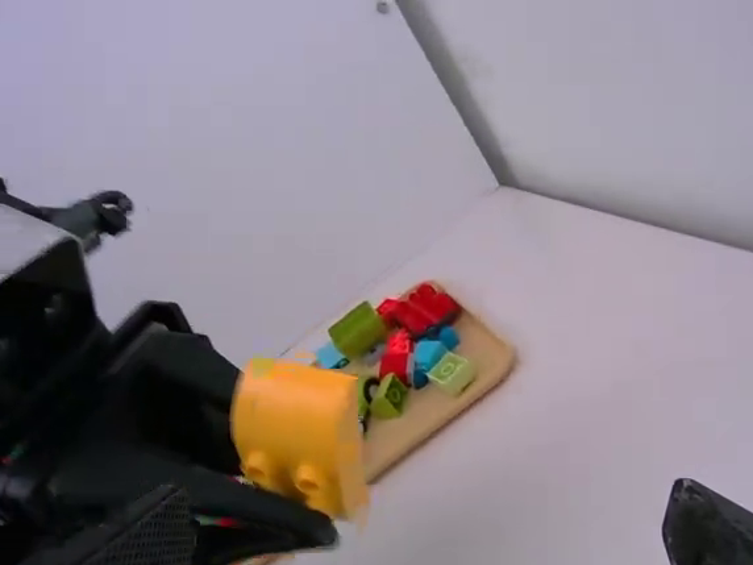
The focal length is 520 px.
Q: By how much, and which way, is the block at column 454, row 372 off to the side of the gripper?
A: My estimate is 3 cm right.
Q: Would the gripper still be short of the block at column 454, row 372 after advancing 50 cm in the direction it points? Answer yes or no.
A: No.
